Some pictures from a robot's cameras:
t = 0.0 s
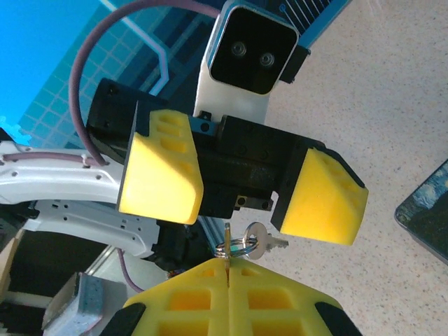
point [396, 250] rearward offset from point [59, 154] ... 54 mm.
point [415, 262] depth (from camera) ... 348 mm.
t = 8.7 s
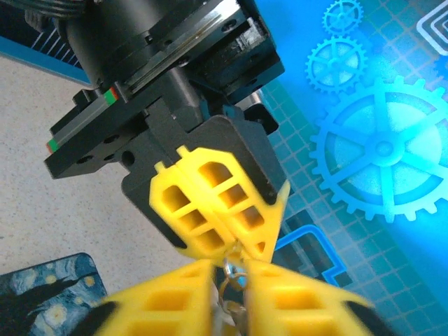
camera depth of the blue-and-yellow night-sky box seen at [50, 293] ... 305 mm.
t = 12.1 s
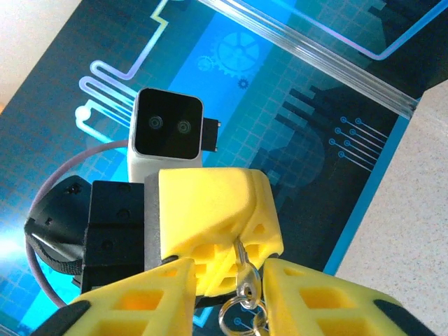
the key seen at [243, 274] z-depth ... 97 mm.
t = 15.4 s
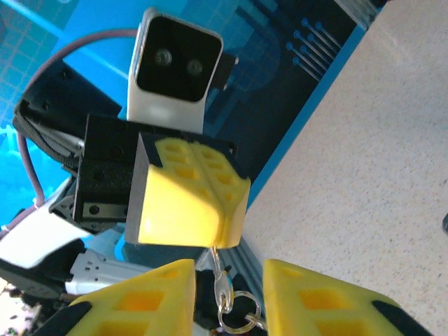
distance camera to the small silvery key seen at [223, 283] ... 501 mm.
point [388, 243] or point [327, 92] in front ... Point [388, 243].
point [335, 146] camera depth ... 584 mm.
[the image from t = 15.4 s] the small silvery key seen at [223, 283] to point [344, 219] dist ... 244 mm.
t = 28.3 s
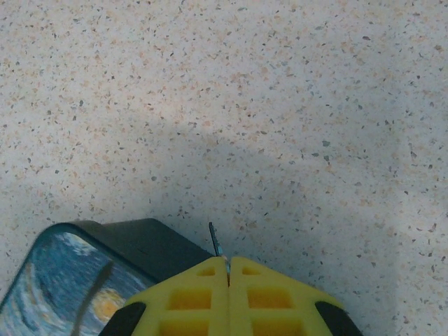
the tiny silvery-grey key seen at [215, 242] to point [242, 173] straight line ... 44 mm.
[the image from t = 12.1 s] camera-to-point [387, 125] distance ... 778 mm.
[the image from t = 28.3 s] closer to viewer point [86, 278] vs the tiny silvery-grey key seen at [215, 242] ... Point [86, 278].
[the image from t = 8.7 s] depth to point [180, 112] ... 92 mm.
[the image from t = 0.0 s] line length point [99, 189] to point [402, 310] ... 393 mm.
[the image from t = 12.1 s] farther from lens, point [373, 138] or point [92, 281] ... Point [373, 138].
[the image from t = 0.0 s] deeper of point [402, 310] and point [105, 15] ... Point [105, 15].
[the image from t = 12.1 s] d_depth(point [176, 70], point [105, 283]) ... 631 mm.
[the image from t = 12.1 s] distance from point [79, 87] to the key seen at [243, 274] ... 810 mm.
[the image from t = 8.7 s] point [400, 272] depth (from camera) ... 528 mm.
